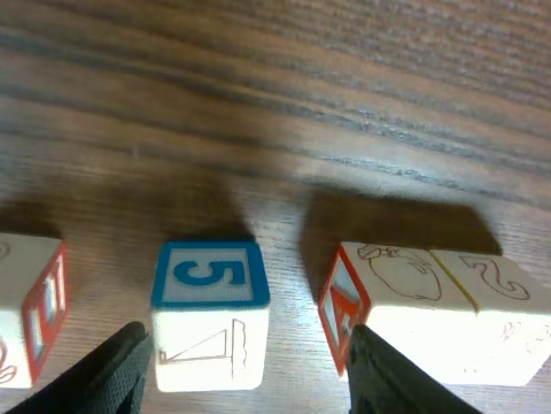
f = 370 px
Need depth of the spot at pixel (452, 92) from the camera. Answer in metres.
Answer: The camera is 0.105 m from the spot at pixel (452, 92).
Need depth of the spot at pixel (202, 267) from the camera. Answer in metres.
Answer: The camera is 0.102 m from the spot at pixel (202, 267).
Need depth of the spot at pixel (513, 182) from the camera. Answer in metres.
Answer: The camera is 0.122 m from the spot at pixel (513, 182).
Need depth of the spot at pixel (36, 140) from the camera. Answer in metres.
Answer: The camera is 0.093 m from the spot at pixel (36, 140).
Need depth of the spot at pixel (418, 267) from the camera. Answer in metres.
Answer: The camera is 0.117 m from the spot at pixel (418, 267).
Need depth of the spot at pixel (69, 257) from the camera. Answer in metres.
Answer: The camera is 0.111 m from the spot at pixel (69, 257).
